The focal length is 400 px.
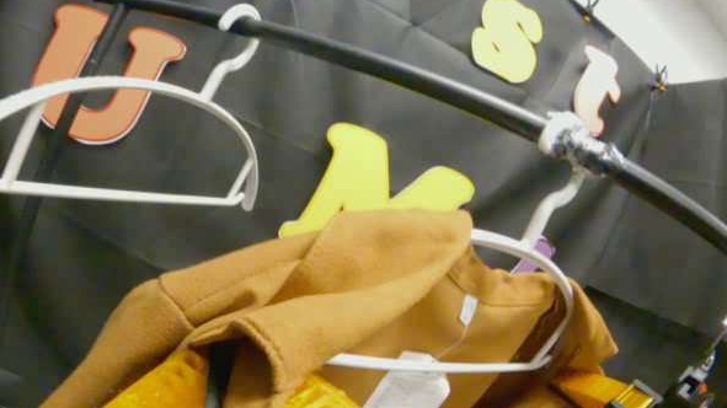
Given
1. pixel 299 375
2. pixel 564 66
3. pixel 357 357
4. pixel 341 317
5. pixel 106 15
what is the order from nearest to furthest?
1. pixel 299 375
2. pixel 341 317
3. pixel 357 357
4. pixel 106 15
5. pixel 564 66

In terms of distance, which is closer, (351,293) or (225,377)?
(225,377)

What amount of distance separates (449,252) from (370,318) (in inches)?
2.02

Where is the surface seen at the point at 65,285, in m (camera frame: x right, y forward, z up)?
(-0.581, 0.629, -0.211)

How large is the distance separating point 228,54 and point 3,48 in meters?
0.484

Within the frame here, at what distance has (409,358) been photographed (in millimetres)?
206

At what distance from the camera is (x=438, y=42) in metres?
0.742

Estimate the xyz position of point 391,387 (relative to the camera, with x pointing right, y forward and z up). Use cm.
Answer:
(2.4, 20.4, -11.7)

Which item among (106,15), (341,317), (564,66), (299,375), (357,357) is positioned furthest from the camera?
(564,66)

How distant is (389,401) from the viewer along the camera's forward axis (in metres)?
0.205

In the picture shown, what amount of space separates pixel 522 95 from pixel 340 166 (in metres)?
0.446

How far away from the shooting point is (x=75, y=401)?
10.7 cm

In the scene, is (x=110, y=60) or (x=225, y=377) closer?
(x=225, y=377)

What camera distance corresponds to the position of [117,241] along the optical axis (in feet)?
2.109

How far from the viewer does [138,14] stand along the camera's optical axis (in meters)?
0.571

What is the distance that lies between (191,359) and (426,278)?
0.306 feet

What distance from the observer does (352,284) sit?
0.499 feet

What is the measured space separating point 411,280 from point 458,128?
2.216ft

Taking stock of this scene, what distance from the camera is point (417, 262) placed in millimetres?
161

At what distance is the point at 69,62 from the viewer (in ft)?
1.817

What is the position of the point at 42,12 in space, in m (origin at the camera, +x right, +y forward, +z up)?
(-0.602, 0.503, 0.430)

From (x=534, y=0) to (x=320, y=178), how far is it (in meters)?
0.696

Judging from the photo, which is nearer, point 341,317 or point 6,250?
point 341,317
